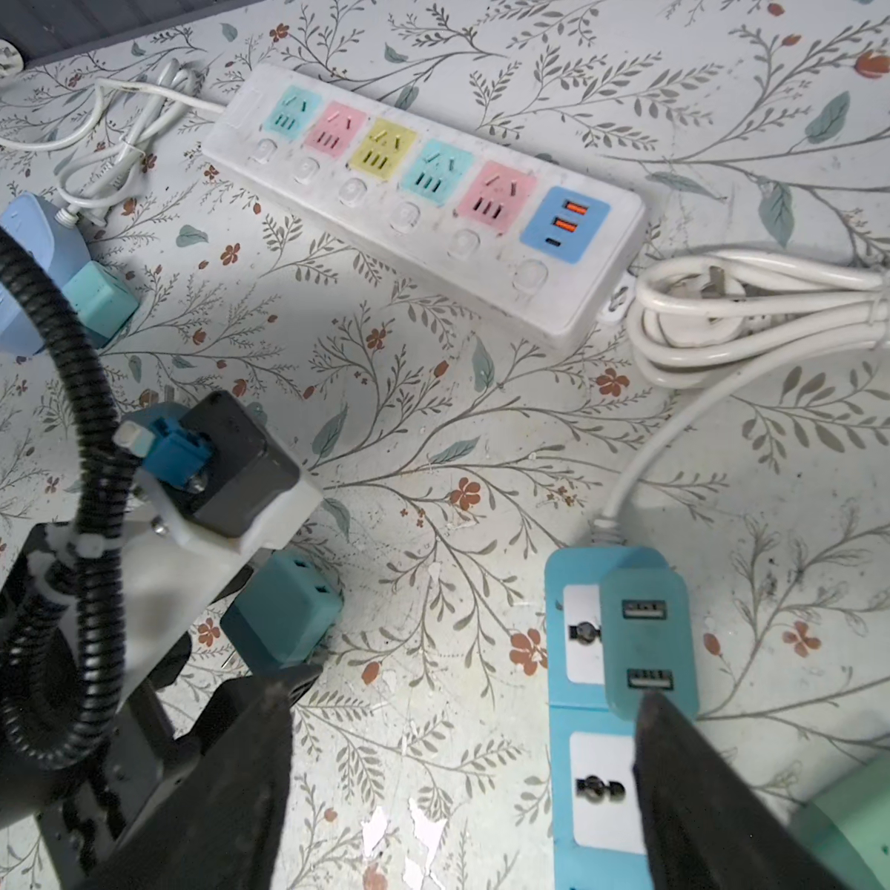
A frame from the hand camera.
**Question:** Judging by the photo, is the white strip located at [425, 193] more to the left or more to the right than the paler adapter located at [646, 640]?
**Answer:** Left.

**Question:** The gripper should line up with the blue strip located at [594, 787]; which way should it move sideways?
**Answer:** Right.

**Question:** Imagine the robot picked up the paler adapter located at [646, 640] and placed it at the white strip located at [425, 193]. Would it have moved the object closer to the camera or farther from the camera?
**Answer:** Farther.

